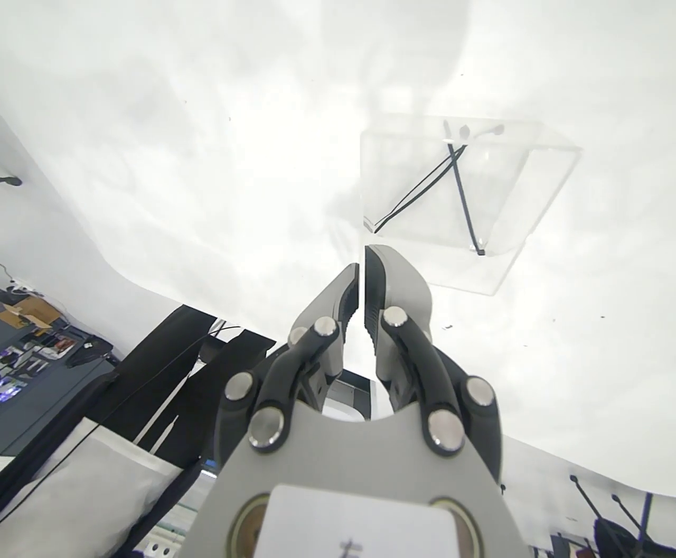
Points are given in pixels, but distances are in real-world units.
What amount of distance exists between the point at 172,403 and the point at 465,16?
90.5cm

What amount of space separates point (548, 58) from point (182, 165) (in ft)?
0.83

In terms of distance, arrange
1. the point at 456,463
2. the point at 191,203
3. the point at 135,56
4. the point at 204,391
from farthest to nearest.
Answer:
the point at 204,391 → the point at 191,203 → the point at 135,56 → the point at 456,463

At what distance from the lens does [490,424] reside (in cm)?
5.9

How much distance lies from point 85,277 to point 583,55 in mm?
3139

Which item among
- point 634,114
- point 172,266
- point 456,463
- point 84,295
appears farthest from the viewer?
point 84,295

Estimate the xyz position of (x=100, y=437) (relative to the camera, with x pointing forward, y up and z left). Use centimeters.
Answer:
(51.5, -38.9, 57.0)

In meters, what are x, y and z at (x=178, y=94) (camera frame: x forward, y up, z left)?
(0.161, 0.113, 0.123)

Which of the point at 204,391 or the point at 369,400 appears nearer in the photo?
the point at 369,400

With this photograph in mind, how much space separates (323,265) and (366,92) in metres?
0.15

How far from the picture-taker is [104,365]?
11.160 ft

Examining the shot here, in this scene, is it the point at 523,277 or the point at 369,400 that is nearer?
the point at 523,277

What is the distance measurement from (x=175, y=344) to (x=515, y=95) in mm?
906

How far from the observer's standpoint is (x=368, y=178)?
0.17m

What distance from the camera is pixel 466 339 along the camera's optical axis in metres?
0.26

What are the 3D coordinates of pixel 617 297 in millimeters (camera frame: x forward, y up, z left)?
(176, -28, -194)

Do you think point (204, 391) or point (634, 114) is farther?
point (204, 391)

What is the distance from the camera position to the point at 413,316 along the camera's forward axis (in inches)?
3.16

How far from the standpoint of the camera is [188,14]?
0.13m

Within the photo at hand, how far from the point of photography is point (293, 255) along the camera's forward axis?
238 millimetres

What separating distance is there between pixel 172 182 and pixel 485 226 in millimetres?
267

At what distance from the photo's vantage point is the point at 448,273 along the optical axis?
0.20m

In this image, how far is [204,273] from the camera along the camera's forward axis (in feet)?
1.00
